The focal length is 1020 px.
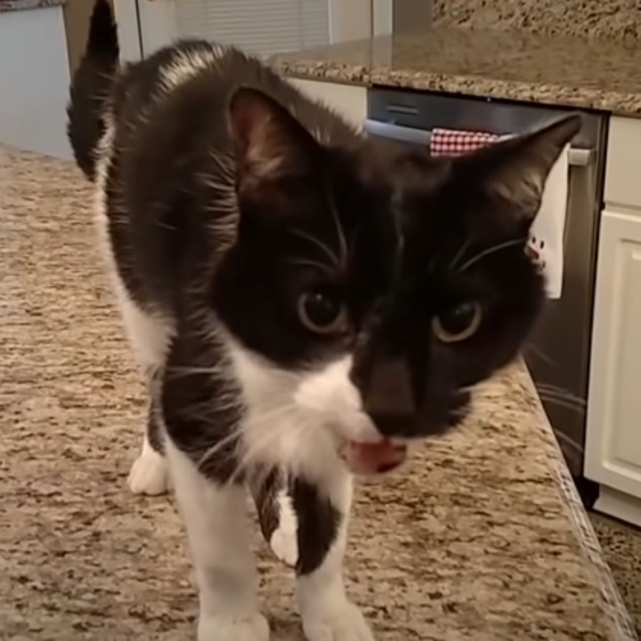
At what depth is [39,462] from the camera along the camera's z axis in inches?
36.4

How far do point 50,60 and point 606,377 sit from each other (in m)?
2.26

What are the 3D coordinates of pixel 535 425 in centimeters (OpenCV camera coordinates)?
(21, 10, 98)

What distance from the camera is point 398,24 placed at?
11.9 feet

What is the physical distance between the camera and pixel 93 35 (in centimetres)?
122

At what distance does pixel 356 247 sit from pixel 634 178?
1.65 m

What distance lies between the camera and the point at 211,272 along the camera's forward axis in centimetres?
76

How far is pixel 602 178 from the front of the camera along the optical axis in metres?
2.21

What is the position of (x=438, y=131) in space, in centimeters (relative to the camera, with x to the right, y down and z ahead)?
(26, -42, 229)

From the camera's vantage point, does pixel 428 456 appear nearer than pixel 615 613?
No

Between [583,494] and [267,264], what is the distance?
2.12 m

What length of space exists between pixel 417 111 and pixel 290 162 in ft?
6.13

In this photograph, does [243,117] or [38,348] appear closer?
[243,117]

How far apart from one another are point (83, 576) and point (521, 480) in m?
0.38

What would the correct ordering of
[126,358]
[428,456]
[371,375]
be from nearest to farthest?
[371,375] → [428,456] → [126,358]

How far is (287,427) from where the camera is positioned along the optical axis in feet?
2.45

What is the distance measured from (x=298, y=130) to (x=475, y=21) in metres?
2.73

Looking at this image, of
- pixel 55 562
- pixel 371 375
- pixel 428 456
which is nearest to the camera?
pixel 371 375

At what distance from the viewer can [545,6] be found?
9.87 ft

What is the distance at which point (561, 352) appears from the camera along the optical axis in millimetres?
2455

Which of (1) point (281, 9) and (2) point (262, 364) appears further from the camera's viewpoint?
(1) point (281, 9)

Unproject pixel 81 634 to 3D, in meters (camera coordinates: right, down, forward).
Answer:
(-0.17, 0.22, 0.71)

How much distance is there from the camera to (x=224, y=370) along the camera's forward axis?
748mm
